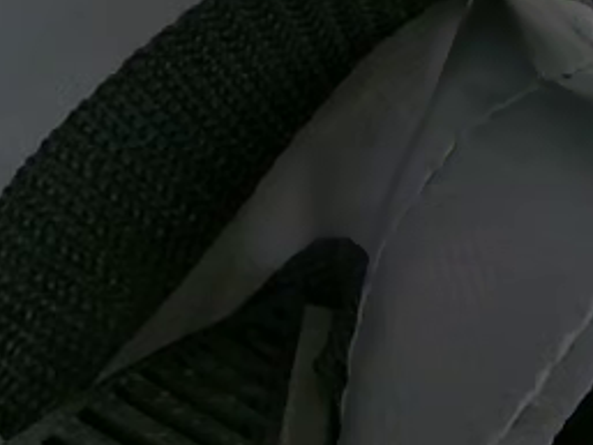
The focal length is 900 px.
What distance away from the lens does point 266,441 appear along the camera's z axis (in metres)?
0.094

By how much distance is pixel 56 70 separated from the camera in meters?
0.361

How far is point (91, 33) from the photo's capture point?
1.217ft

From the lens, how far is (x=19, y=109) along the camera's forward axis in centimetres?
35.2

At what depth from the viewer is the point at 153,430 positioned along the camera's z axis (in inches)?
3.72

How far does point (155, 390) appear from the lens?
3.97 inches

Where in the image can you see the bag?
(492,215)

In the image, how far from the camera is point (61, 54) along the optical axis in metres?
0.364
